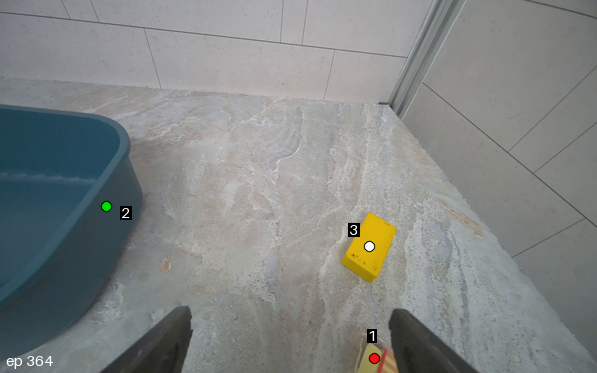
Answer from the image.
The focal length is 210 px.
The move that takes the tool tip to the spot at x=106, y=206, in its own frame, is 4.9 in left, 0.8 in up and 2.4 in forward.
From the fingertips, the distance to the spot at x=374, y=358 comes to 3.2 in.
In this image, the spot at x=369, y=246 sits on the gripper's right.
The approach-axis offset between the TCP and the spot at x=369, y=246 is 3.6 in.
